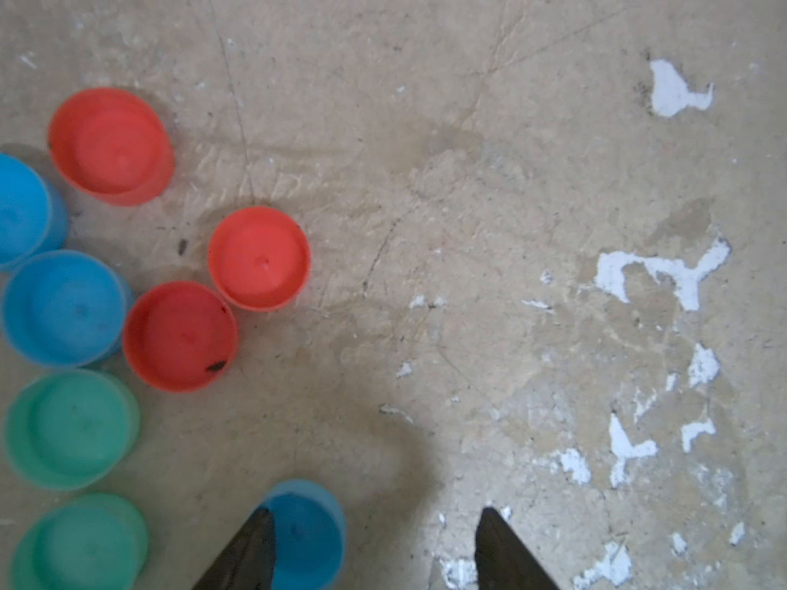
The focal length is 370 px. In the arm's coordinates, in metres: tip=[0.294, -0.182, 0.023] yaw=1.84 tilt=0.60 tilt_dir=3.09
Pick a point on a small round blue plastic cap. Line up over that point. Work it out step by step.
Small round blue plastic cap: pixel (301, 504)
Going straight down, the gripper lands at: (369, 511)
Gap right in the picture ≈ -0.020 m
Gap up in the picture ≈ 0.004 m
Picture right, in the arm's axes = (cos(yaw), sin(yaw)) = (cos(1.84), sin(1.84)) = (-0.266, 0.964)
Picture up, in the arm's axes = (-sin(yaw), cos(yaw)) = (-0.964, -0.266)
Move = gap right * picture right + gap up * picture up = -0.020 * (-0.266, 0.964) + 0.004 * (-0.964, -0.266) = (0.001, -0.020) m
Target = tip + move = (0.294, -0.182) + (0.001, -0.020) = (0.295, -0.202) m
Distance to move = sqrt(0.001^2 + (-0.020)^2) = 0.02002 m
Lined up to begin with (within 0.02 m)? 0.02002 >= 0.02, so no
